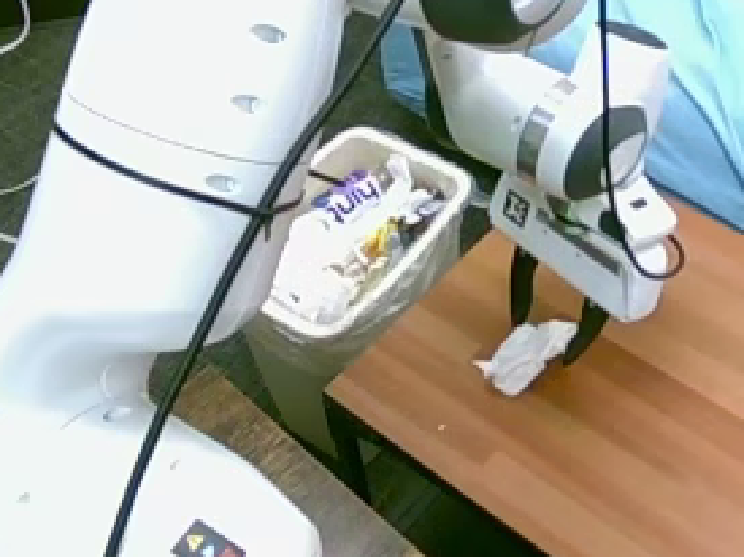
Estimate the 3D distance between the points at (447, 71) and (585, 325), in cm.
32.0
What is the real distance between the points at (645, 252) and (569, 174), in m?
0.15
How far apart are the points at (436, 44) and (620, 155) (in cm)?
18.1
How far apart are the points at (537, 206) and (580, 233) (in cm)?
5.9
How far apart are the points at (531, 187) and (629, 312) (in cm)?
15.7
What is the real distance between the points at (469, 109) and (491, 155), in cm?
4.3
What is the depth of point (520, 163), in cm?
86.8
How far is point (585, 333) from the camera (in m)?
1.03
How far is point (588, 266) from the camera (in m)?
1.00
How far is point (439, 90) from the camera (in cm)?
86.8
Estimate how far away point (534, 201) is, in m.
1.04
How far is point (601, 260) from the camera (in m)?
0.99
